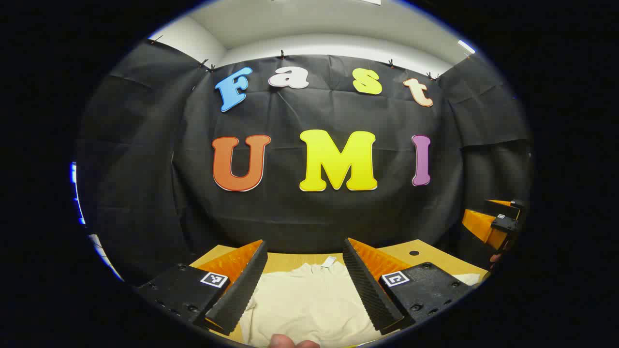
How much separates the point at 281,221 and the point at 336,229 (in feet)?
0.81

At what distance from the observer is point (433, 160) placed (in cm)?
61.6

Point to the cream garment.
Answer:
[310, 304]

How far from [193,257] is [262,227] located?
53.9cm

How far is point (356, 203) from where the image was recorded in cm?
64.1

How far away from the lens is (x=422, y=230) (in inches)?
24.58

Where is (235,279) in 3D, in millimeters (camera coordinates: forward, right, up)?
(68, -45, -72)

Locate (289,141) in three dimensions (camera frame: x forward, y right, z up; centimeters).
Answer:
(67.0, -8.4, 18.1)

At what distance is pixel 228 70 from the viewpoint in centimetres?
67.9

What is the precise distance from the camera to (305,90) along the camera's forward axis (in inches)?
26.79

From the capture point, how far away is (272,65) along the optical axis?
0.69m

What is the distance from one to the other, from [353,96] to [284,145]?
0.46 metres

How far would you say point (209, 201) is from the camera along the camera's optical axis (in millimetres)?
648

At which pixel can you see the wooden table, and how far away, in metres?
[425, 258], 0.418 metres

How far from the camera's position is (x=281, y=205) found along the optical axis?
654 millimetres

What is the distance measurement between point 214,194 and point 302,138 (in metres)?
0.52
